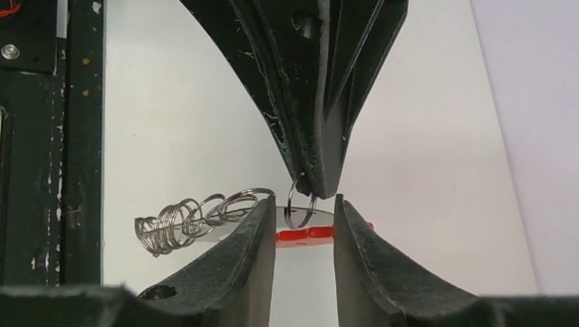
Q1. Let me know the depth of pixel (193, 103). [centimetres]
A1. 49 cm

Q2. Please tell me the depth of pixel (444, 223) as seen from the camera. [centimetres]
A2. 65 cm

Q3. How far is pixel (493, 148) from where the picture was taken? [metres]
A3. 0.78 m

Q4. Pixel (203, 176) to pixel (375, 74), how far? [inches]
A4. 14 in

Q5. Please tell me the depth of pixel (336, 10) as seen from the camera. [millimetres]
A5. 136 mm

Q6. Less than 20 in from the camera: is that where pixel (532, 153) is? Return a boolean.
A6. false

